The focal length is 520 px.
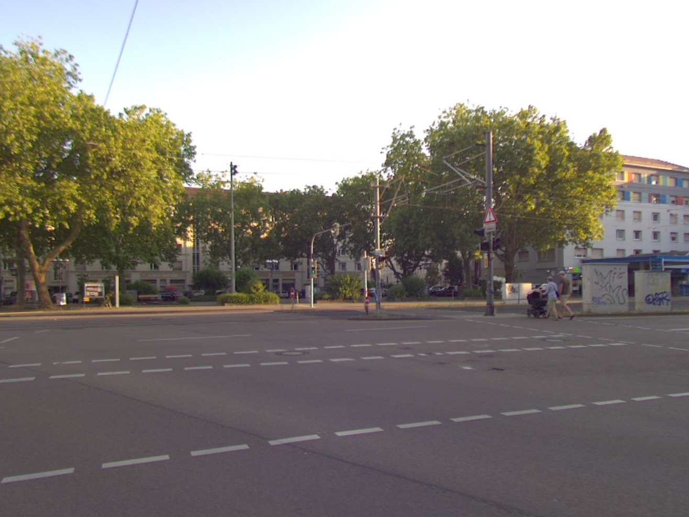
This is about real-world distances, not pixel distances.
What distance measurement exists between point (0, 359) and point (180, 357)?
385 cm

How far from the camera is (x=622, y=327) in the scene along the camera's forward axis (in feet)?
57.9

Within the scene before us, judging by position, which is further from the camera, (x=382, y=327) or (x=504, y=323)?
(x=504, y=323)

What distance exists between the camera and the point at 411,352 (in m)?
11.3

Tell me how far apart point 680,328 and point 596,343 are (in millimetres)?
6391

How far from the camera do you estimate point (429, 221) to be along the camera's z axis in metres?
53.5

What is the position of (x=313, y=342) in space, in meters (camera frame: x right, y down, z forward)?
(-0.81, 2.14, 13.52)

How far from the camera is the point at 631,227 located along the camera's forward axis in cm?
7805

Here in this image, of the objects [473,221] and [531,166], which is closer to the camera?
[531,166]

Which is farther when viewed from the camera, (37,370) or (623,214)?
(623,214)

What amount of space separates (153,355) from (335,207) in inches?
2618

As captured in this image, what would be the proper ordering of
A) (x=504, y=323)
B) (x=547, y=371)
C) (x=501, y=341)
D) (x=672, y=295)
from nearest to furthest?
(x=547, y=371), (x=501, y=341), (x=504, y=323), (x=672, y=295)

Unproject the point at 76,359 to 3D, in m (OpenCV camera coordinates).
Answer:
(-5.57, 2.05, 10.75)

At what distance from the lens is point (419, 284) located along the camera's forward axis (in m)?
50.5

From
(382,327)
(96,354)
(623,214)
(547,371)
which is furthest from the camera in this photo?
(623,214)

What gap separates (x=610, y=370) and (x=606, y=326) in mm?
9664

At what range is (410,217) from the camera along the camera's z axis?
55239 millimetres

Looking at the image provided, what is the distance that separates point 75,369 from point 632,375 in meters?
9.75

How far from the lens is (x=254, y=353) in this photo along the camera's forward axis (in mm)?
11537

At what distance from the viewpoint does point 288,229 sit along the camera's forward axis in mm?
74922

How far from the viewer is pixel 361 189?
246 feet

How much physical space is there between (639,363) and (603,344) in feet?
9.96

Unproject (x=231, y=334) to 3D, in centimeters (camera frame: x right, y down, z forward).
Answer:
(-342, 225, 1573)
